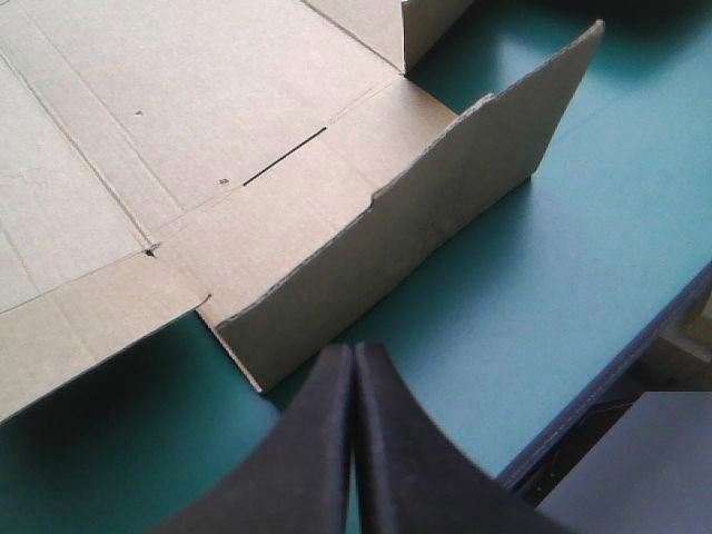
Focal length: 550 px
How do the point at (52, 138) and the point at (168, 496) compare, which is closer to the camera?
Going with the point at (168, 496).

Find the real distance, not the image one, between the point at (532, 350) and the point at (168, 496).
17.3 cm or so.

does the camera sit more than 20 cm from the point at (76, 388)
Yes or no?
yes

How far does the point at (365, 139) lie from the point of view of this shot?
32.2 cm, roughly.

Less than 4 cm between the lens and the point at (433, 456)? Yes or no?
no

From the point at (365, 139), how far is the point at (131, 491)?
Roughly 21.3 cm.

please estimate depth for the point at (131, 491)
It's about 23.9 cm away.

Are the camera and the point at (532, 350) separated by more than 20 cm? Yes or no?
yes

